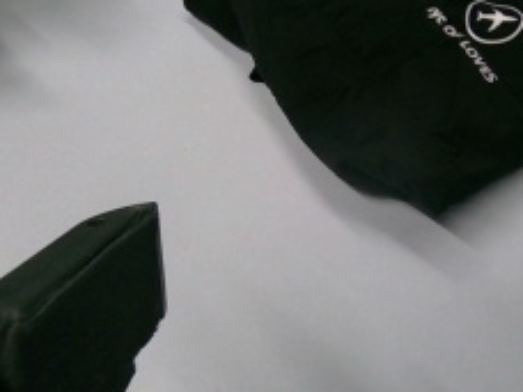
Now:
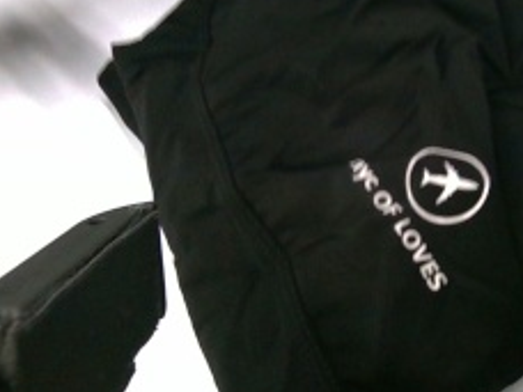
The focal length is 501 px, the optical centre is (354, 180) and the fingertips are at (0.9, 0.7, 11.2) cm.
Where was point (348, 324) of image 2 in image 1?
[426, 104]
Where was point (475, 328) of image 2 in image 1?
[518, 105]
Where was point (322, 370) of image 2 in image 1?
[412, 129]
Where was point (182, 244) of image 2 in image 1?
[289, 79]
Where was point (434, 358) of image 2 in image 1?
[491, 122]
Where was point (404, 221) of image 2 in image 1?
[466, 41]
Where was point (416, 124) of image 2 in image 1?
out of view
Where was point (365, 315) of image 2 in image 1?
[440, 97]
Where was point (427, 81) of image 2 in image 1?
out of view
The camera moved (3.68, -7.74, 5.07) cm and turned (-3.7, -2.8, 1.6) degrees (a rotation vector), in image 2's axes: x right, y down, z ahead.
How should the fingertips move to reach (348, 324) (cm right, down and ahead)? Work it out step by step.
In image 1: (426, 104)
Lens distortion: small
Corrected for the turn = (426, 104) rotated by (3.7, 2.8, -1.6) degrees = (450, 67)
Shift in y = 67 - 324 = -257 px
Pixels from centre = 67 - 180 = -113 px
Depth = (focal length * move down - pixels from centre * move ahead) / shift = (501 * (-7.74) - (-113) * 5.07) / (-257) = (-3877.74 - (-572.91)) / (-257) = -3304.83 / (-257) = 12.9 cm
Right of the camera = (x - centre x) * depth / focal length = (348 - 354) * 12.9 / 501 = -0.2 cm
Down from the camera = (y - centre y) * depth / focal length = (324 - 180) * 12.9 / 501 = 3.7 cm
From the fingertips = (right, down, depth) - fingertips = (-0.2, 3.7, 12.9) - (0.9, 0.7, 11.2) = (-1.1, 3.0, 1.7) cm
Is that point where the fingertips would close? no
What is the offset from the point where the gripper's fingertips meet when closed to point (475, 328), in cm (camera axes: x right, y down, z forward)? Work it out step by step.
In image 1: (518, 105)
Lens distortion: small
Corrected for the turn = (518, 105) rotated by (3.7, 2.8, -1.6) degrees = (545, 65)
Shift in y = 65 - 328 = -263 px
Pixels from centre = 65 - 180 = -115 px
Depth = (focal length * move down - pixels from centre * move ahead) / shift = (501 * (-7.74) - (-115) * 5.07) / (-263) = (-3877.74 - (-583.05)) / (-263) = -3294.69 / (-263) = 12.5 cm
Right of the camera = (x - centre x) * depth / focal length = (475 - 354) * 12.5 / 501 = 3.0 cm
Down from the camera = (y - centre y) * depth / focal length = (328 - 180) * 12.5 / 501 = 3.7 cm
From the fingertips = (right, down, depth) - fingertips = (3.0, 3.7, 12.5) - (0.9, 0.7, 11.2) = (2.1, 3.0, 1.3) cm
Is that point where the fingertips would close? no
